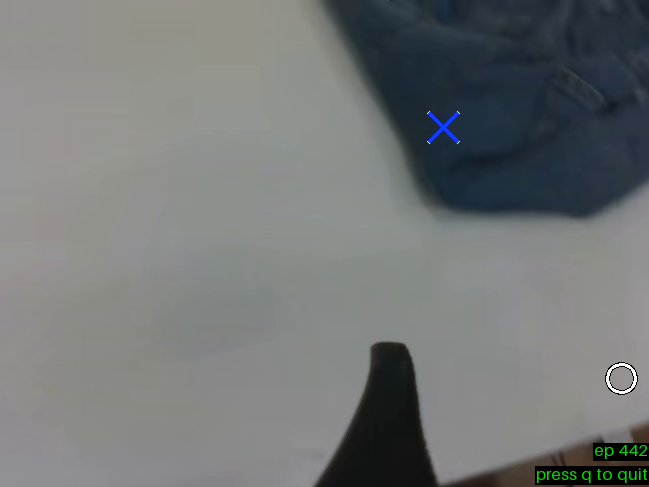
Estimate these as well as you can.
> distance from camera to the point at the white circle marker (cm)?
42.3
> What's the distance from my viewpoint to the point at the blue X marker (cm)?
46.5
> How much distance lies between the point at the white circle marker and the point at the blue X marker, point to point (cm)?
21.5
